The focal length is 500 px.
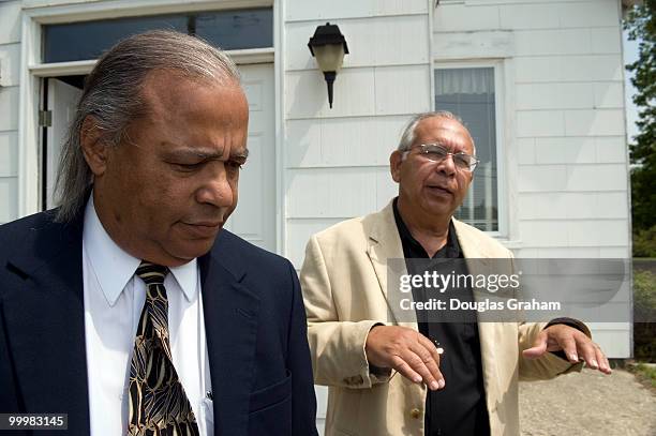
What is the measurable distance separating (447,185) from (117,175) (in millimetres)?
1154

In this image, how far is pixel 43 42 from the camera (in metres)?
3.63

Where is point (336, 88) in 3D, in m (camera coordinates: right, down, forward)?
(0.05, -0.83, 3.23)

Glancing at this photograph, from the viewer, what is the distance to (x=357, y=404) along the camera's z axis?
1.69 meters

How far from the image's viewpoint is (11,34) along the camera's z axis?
11.8 ft

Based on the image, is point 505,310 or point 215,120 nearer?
point 215,120

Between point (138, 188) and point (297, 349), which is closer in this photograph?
point (138, 188)

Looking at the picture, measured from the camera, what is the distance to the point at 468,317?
5.64ft

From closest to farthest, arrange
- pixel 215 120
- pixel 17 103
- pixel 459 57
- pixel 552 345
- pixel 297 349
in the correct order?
pixel 215 120, pixel 297 349, pixel 552 345, pixel 17 103, pixel 459 57

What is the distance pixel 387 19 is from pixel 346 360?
7.98ft

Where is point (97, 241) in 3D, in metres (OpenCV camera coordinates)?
(-0.50, 0.05, 1.08)

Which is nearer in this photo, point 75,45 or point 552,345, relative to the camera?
point 552,345

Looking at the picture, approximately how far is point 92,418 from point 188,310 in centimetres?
28

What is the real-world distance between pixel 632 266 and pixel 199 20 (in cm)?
302

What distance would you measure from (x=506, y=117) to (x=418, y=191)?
348cm

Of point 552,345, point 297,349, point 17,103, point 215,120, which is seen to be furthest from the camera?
point 17,103

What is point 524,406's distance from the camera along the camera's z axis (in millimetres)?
4625

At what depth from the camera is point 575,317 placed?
173 cm

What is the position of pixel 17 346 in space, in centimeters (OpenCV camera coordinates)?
(-57, 24, 93)

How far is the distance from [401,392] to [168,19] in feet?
9.95

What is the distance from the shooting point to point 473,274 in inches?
70.2

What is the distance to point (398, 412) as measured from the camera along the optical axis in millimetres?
1623

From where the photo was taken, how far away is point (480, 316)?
170 centimetres
